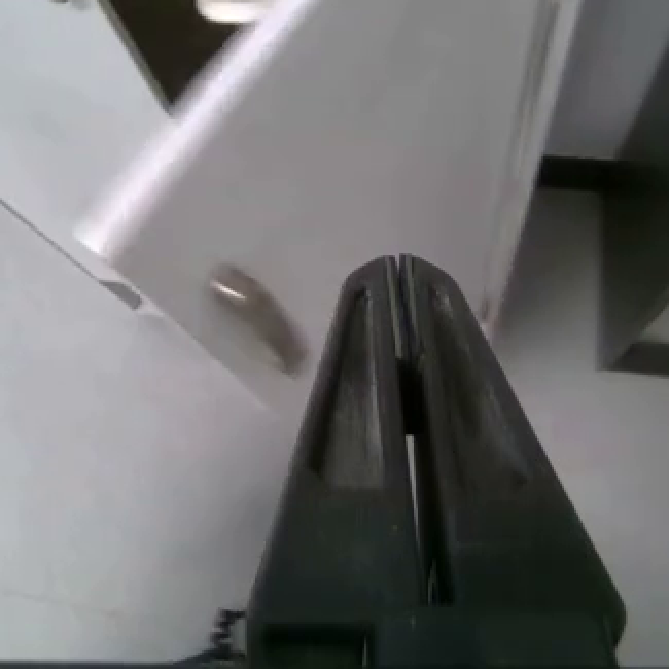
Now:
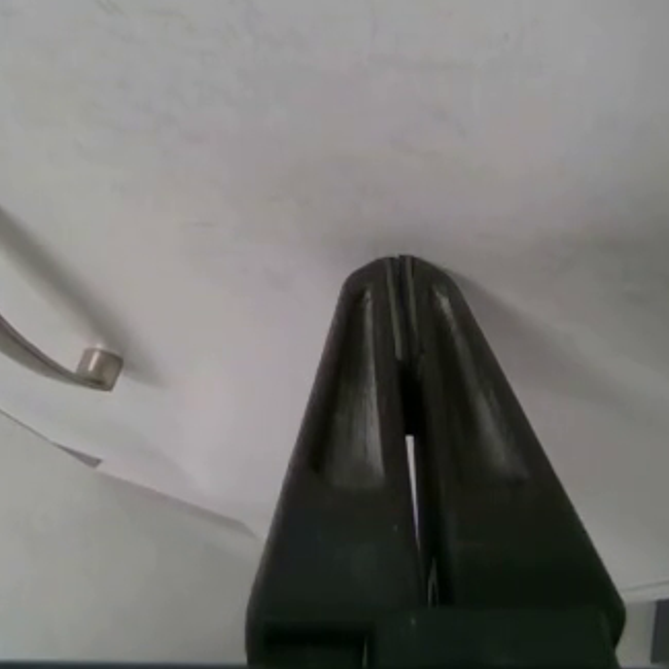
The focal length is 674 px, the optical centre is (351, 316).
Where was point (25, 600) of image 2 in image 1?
[102, 419]
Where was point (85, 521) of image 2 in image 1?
[136, 355]
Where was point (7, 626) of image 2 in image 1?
[92, 440]
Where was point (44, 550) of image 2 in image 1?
[109, 382]
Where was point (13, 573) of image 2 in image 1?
[88, 402]
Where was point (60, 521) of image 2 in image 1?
[117, 359]
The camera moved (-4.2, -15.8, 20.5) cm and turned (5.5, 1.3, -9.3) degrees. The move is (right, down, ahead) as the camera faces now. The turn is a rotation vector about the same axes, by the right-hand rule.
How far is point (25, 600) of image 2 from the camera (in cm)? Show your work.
Match in image 1: (102, 419)
Lens distortion: small
Without the rotation = (102, 419) rotated by (-5.5, -1.3, 9.3) degrees = (61, 443)
Shift in y = 443 - 600 = -157 px
Pixels from centre = 443 - 316 = 127 px
Depth = (focal length * move down - pixels from centre * move ahead) / shift = (674 * (-15.8) - 127 * 20.5) / (-157) = (-10649.2 - 2603.5) / (-157) = -13252.7 / (-157) = 84.4 cm
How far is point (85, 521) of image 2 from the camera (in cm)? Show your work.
Match in image 1: (136, 355)
Lens distortion: small
Without the rotation = (136, 355) rotated by (-5.5, -1.3, 9.3) degrees = (109, 383)
Shift in y = 383 - 521 = -138 px
Pixels from centre = 383 - 316 = 67 px
Depth = (focal length * move down - pixels from centre * move ahead) / shift = (674 * (-15.8) - 67 * 20.5) / (-138) = (-10649.2 - 1373.5) / (-138) = -12022.7 / (-138) = 87.1 cm
